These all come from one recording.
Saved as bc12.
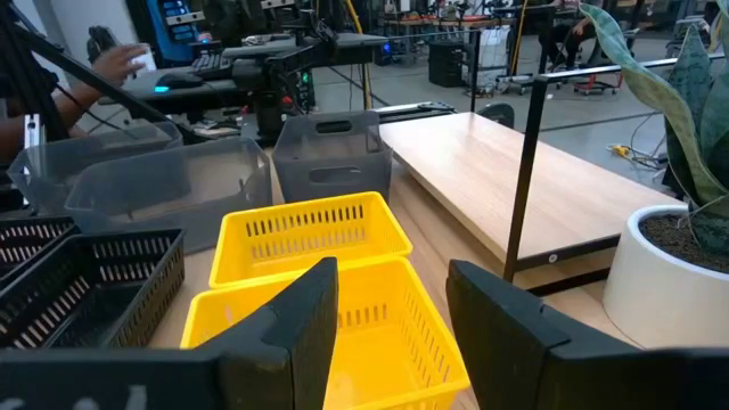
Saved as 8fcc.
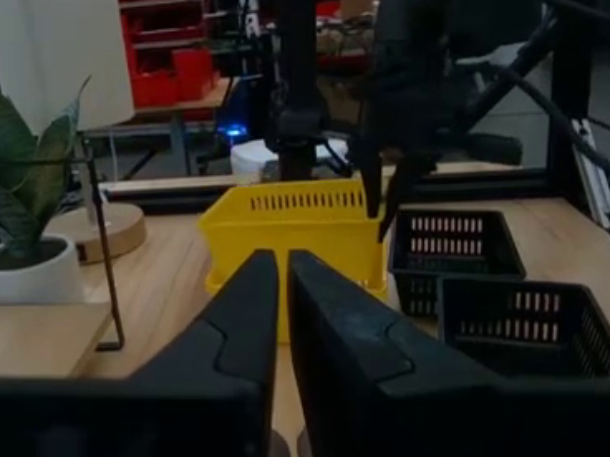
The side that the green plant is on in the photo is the left.
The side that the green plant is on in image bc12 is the right.
